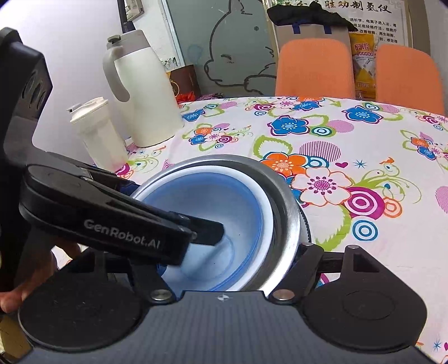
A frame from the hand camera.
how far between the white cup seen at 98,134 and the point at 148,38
Approx. 1861 mm

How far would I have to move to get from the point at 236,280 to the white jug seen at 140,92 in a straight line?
Approx. 389 mm

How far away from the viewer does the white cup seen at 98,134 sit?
Approx. 328 mm

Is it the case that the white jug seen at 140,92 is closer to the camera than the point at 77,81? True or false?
True

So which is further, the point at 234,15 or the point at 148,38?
The point at 148,38

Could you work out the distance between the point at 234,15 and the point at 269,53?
Approx. 392 mm

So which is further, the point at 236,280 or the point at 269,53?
The point at 269,53

